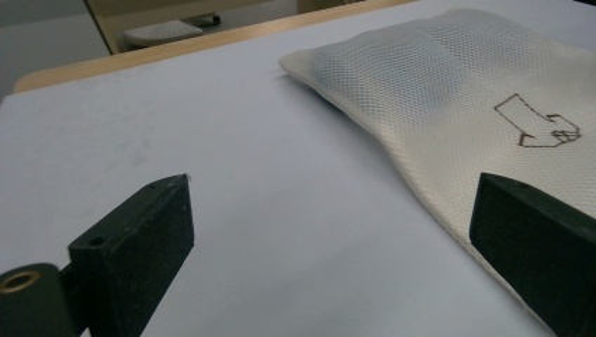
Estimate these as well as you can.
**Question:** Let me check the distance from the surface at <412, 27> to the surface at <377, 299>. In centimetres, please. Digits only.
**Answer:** 27.3

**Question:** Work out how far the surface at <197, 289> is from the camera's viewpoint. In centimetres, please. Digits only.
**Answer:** 17.6

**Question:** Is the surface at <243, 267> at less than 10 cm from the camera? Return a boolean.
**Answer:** false

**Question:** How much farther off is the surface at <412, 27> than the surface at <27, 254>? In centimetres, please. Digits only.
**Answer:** 11.8

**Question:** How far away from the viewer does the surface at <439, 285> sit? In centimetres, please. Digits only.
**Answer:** 17.4

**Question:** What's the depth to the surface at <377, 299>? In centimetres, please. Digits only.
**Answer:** 16.9

